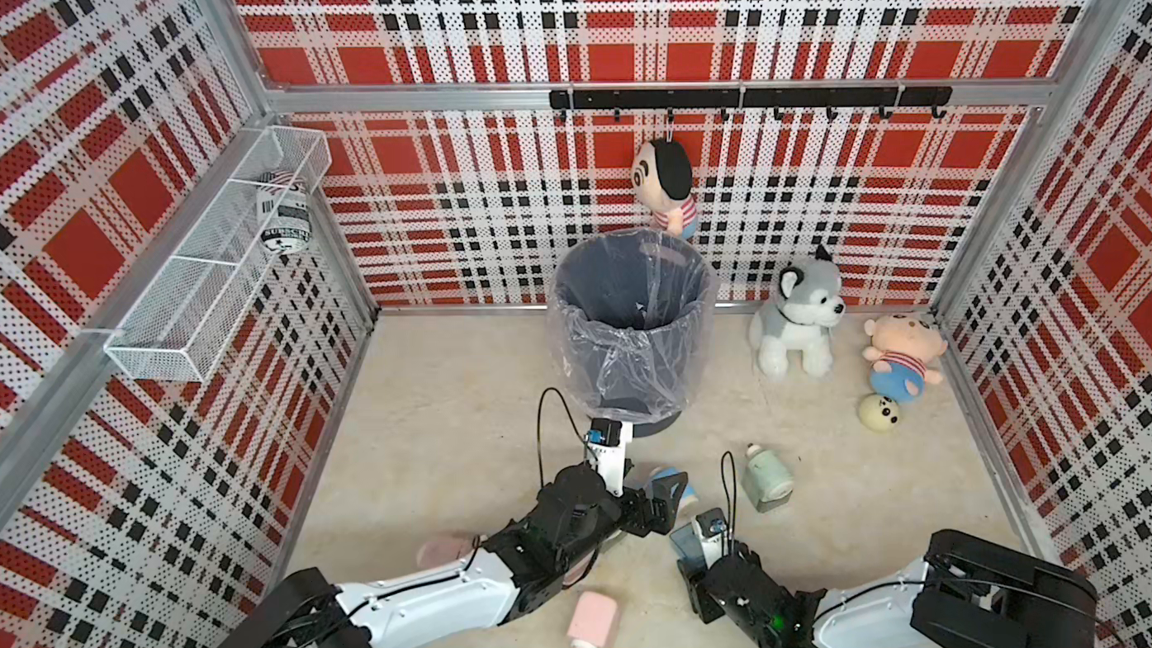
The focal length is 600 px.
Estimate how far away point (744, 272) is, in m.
1.25
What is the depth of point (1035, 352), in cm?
100.4
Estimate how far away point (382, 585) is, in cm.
50.7
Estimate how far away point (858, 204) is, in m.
1.11
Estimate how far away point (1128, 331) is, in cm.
81.7
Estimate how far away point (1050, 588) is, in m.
0.48
